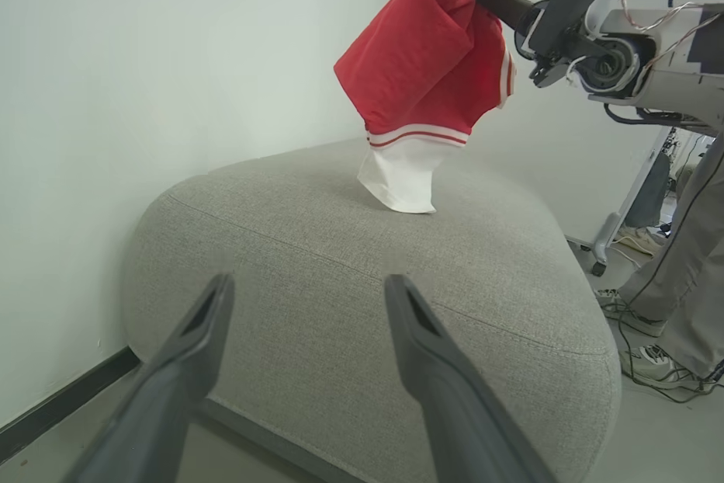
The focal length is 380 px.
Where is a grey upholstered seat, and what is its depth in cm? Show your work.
Location: (354, 303)
Edges: (162, 193), (609, 434)
Size in pixels = sqrt((609 - 162)^2 + (434 - 193)^2) = 508 px
Physical size ≈ 51.6 cm
Depth = focal length * physical size / size in pixels = 380 * 51.6 / 508 = 38.6 cm
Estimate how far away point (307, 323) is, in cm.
37.7
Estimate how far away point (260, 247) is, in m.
0.391
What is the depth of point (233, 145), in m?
0.624
